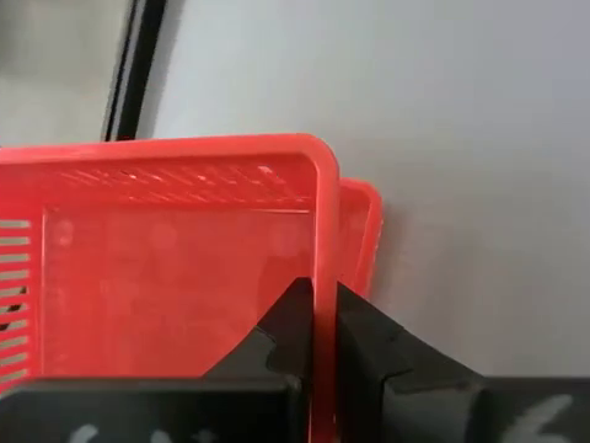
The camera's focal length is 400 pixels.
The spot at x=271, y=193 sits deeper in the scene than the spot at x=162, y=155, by 5.3 centimeters.
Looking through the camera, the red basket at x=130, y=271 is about 18.7 centimeters away.
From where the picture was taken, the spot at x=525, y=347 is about 20.7 centimeters away.
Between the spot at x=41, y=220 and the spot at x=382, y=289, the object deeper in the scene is the spot at x=382, y=289.
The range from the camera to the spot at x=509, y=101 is 20.0 centimeters.
